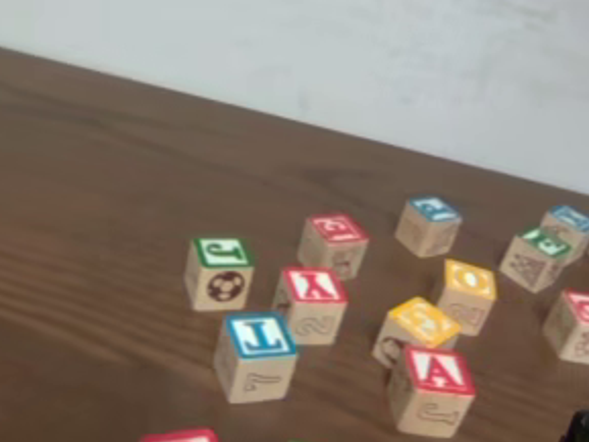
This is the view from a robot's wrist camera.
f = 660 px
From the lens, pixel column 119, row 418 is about 29.1 centimeters away.
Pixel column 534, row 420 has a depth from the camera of 35.6 centimeters.
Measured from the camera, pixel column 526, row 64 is 57.5 centimeters away.
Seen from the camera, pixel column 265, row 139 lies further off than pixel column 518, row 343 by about 16.2 centimeters.
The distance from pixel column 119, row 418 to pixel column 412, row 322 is 15.6 centimeters.
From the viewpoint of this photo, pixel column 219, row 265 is 35.4 centimeters away.
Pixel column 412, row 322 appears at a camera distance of 35.2 centimeters.
